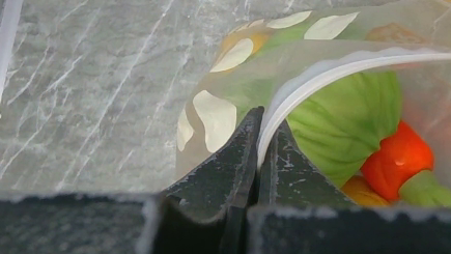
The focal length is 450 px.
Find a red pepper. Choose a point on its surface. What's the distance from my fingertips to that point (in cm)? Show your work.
Where the fingertips would meet: at (268, 119), depth: about 14.9 cm
Red pepper: at (402, 158), depth: about 25.6 cm
Ahead = object depth - fingertip depth = 25.6 - 14.9 = 10.7 cm
Right of the fingertips: about 7.2 cm
Down from the fingertips: about 3.4 cm
Total distance = sqrt(ahead^2 + right^2 + down^2) = sqrt(10.7^2 + 7.2^2 + 3.4^2) = 13.3 cm
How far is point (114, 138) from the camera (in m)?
0.35
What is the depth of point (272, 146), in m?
0.11
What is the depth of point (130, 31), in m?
0.37
